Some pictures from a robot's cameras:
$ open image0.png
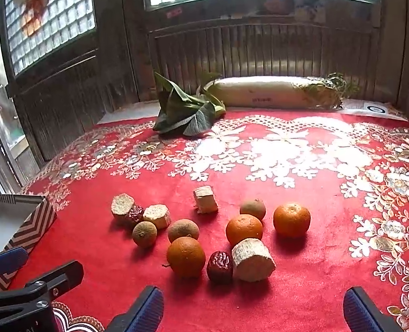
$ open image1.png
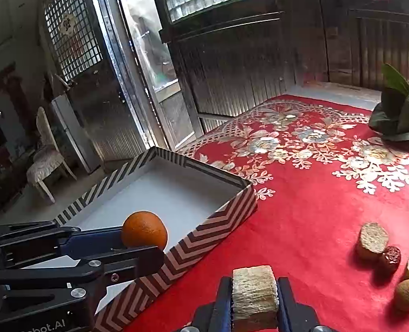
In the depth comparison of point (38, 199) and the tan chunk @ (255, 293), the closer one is the tan chunk @ (255, 293).
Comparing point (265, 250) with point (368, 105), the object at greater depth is point (368, 105).
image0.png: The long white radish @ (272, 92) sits 483 mm from the camera.
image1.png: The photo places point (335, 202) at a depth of 237 mm.
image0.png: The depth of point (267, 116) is 469 mm.
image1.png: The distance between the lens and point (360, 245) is 170 mm.
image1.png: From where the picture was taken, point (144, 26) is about 1845 mm away.
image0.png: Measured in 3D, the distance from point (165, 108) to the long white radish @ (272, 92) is 217 mm.
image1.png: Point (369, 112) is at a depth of 402 mm.
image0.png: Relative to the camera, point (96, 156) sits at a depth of 463 mm.
